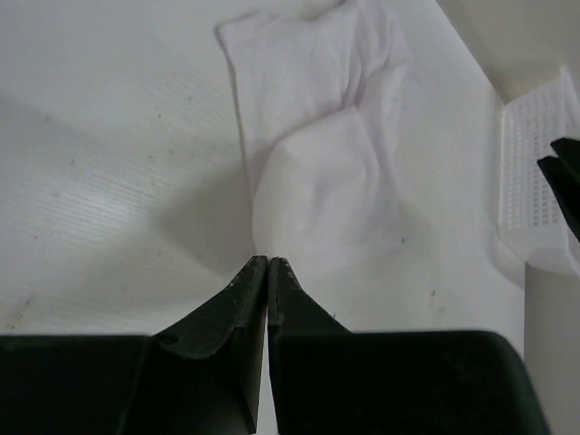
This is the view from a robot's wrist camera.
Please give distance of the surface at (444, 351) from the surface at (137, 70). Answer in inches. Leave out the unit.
10.4
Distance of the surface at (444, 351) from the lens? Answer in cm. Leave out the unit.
3.3
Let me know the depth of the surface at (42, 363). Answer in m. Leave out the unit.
0.032
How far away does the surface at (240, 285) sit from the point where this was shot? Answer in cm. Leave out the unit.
11.1
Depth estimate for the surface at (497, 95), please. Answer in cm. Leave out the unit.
74.1
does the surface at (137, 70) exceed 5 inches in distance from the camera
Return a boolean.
True
